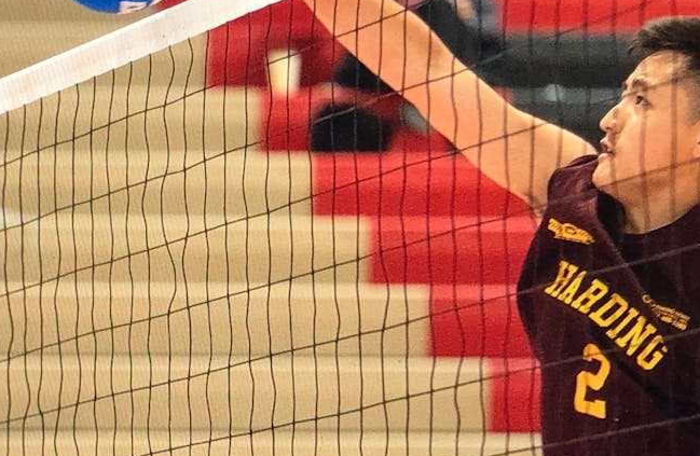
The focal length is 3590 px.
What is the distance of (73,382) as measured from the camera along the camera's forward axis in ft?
45.9

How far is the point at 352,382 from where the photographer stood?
13645 mm

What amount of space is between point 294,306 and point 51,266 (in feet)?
3.93

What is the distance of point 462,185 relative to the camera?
1553 cm

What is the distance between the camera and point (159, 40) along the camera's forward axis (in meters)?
7.65

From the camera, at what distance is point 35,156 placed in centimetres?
1600

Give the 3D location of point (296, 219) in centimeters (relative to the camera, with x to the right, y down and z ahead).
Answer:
(-23, -4, 1538)

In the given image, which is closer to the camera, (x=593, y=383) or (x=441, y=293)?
(x=593, y=383)

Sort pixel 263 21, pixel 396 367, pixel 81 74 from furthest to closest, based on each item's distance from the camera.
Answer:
pixel 263 21, pixel 396 367, pixel 81 74

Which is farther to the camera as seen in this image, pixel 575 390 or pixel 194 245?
pixel 194 245

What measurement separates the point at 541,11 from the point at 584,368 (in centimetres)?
1052

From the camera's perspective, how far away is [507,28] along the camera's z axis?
16.8 meters

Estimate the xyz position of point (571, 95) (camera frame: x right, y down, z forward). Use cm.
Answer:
(96, -58, 1564)

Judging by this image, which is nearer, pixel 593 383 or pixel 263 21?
pixel 593 383

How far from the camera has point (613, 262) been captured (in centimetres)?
671

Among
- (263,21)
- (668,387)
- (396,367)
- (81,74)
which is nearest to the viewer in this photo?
(668,387)

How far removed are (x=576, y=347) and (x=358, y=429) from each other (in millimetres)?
7073

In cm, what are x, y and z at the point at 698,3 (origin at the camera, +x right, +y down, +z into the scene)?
(154, -99, 1597)

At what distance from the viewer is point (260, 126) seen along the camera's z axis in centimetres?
1584

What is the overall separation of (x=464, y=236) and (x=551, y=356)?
7.76 m

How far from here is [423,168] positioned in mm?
15428

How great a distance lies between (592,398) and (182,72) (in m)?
10.7

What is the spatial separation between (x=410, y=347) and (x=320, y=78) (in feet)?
7.10
